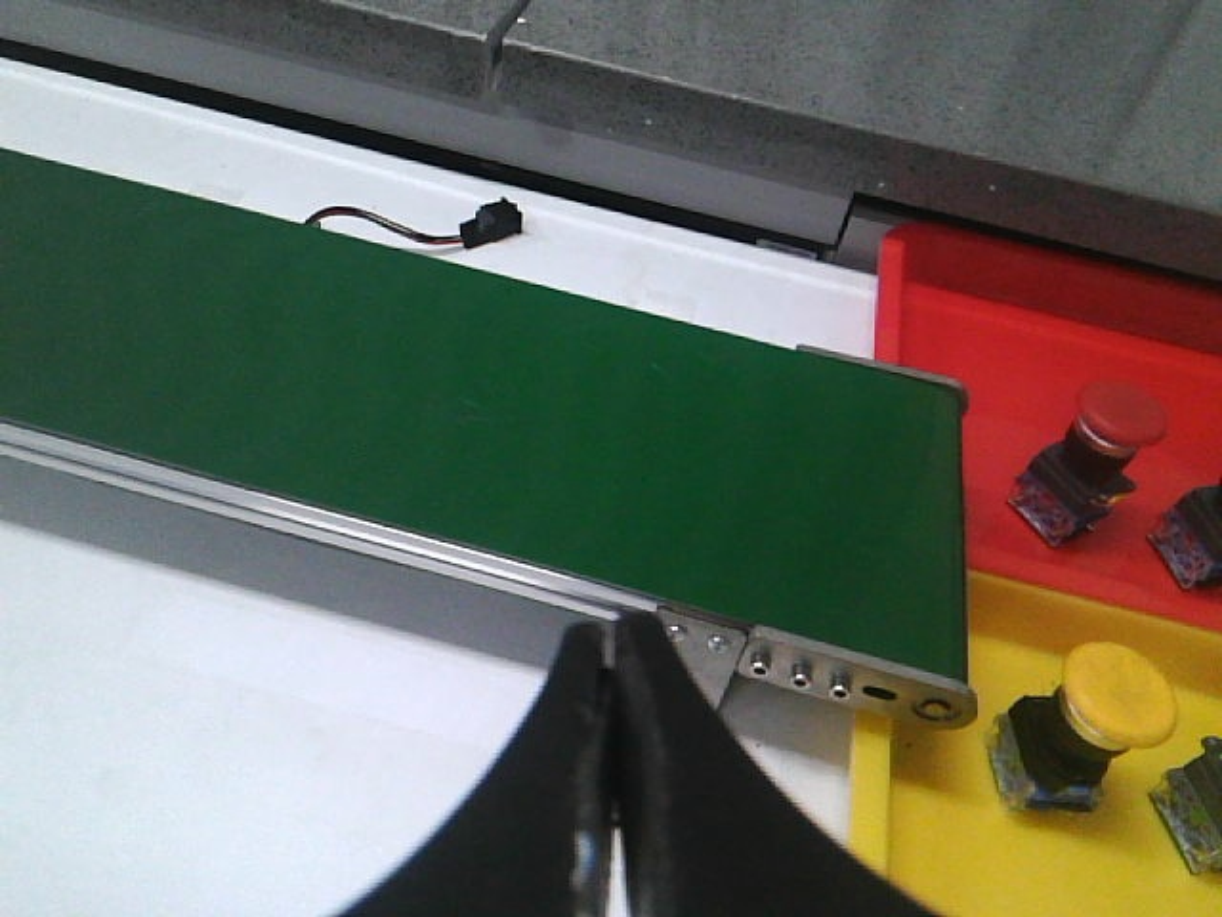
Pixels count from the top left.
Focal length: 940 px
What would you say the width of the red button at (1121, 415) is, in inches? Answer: About 1.4 in.
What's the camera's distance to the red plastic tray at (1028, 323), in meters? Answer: Roughly 0.570 m.
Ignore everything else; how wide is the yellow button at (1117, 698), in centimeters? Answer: About 3.6 cm across.
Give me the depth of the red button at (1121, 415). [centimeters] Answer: 40.9 cm, roughly.
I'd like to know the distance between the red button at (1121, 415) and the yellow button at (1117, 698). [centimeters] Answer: Straight line: 14.3 cm.
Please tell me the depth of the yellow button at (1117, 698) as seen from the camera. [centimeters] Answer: It's about 31.8 cm away.
